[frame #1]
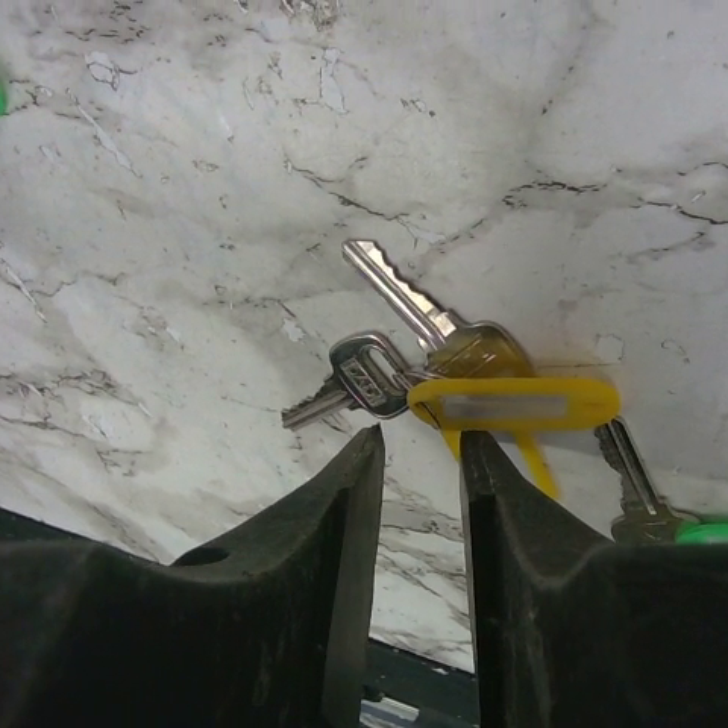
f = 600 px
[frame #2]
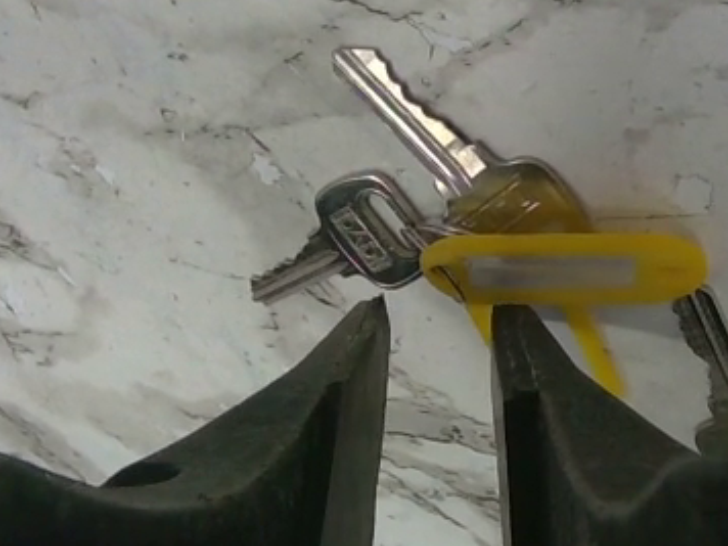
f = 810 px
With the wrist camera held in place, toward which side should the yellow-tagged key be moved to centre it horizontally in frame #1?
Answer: left
